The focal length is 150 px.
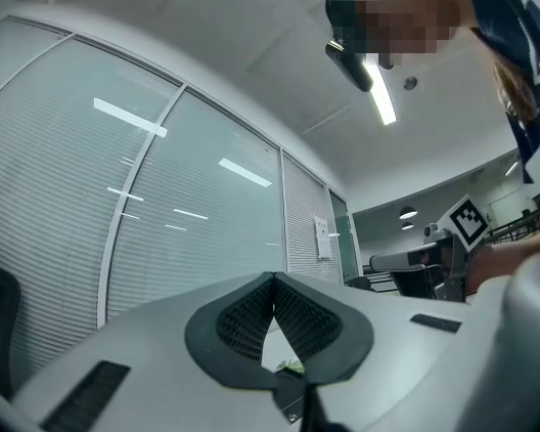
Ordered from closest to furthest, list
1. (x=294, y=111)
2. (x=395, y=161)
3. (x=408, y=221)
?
(x=294, y=111) → (x=395, y=161) → (x=408, y=221)

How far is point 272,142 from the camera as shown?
1.453 m

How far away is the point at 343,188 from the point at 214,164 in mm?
2739

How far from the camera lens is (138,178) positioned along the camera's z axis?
59.1cm

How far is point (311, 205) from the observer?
68.50 inches

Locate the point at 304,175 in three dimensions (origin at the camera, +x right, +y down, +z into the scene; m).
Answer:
(0.423, -0.496, 1.829)

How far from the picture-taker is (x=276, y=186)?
134.3 centimetres

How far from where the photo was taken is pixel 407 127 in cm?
223.7

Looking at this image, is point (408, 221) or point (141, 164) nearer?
point (141, 164)

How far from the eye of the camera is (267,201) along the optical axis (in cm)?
120.9

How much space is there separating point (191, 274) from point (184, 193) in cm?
41.2

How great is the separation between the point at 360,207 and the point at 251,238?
2.623m

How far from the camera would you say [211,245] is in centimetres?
80.2

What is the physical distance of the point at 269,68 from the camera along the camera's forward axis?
157.7cm

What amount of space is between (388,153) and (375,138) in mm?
395

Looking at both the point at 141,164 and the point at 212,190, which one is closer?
the point at 141,164

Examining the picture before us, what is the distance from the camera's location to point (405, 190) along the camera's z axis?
2.257m

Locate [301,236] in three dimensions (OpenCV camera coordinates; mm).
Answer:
(289, 198, 1422)

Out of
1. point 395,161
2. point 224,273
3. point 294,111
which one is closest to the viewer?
point 224,273

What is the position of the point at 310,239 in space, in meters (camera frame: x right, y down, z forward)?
(0.404, 0.235, 1.525)

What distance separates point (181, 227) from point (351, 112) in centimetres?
294.4

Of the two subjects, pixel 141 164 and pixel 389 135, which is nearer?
pixel 141 164

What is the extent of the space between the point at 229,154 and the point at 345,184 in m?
2.818
